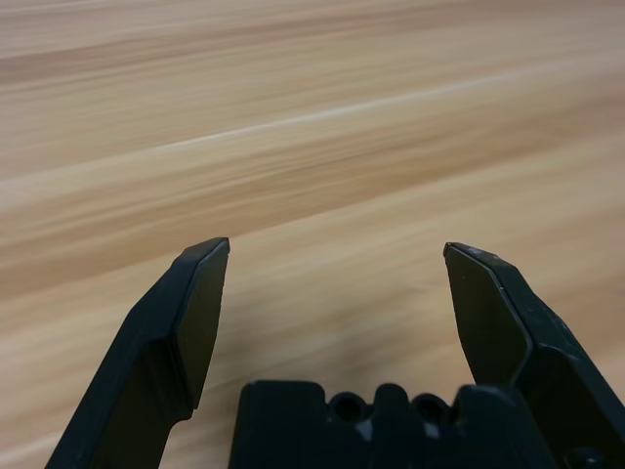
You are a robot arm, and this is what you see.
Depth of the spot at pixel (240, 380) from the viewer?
Approx. 7.4 inches
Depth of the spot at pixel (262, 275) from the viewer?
Approx. 8.6 inches
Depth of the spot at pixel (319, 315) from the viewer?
Approx. 8.2 inches
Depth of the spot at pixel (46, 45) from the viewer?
Approx. 12.5 inches
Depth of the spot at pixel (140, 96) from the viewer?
Approx. 11.4 inches
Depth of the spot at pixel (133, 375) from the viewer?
Approx. 2.7 inches
